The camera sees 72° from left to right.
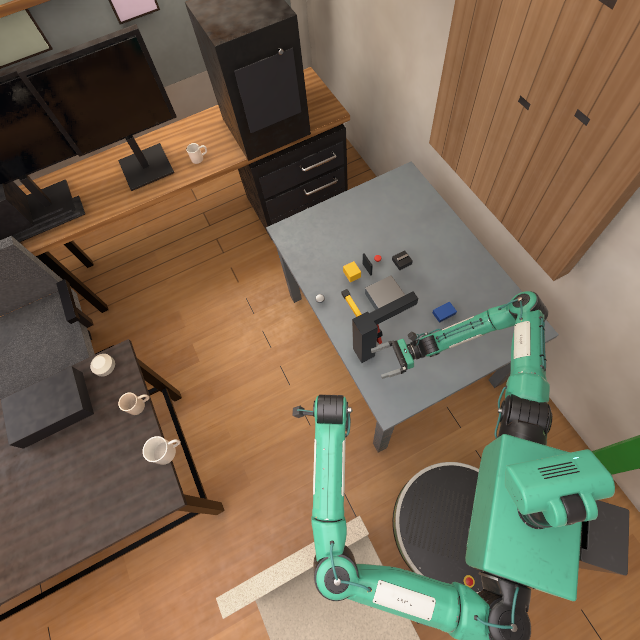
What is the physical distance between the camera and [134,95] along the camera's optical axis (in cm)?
217.4

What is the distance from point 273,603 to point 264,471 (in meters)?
0.839

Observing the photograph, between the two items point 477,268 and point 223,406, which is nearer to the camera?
point 477,268

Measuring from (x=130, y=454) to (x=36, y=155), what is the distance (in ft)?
5.122

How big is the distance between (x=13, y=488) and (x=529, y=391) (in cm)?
201.5

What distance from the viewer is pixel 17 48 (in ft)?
7.091

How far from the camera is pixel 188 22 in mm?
2435

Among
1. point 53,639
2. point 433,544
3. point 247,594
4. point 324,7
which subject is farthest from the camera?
point 324,7

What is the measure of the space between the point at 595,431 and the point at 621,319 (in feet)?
2.630

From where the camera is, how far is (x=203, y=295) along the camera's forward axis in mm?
3033

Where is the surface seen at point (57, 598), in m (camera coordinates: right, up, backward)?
(-1.370, -1.454, -2.302)

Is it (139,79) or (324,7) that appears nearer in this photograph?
(139,79)

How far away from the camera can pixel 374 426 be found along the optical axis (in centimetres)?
256.0

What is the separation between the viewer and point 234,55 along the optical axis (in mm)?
1984

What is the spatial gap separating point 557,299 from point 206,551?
7.205ft

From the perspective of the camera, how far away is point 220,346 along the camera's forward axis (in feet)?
9.371

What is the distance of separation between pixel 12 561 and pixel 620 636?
2672 mm

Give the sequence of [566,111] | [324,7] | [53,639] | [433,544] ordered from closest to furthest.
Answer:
[566,111], [433,544], [53,639], [324,7]

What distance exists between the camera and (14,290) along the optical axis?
2.354 metres

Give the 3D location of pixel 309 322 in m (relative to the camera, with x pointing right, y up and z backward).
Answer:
(-0.069, -0.016, -2.882)

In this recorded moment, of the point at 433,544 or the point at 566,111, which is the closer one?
the point at 566,111

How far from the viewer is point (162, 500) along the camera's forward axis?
1767 mm

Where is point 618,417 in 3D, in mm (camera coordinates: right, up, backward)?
(1408, -460, -2080)
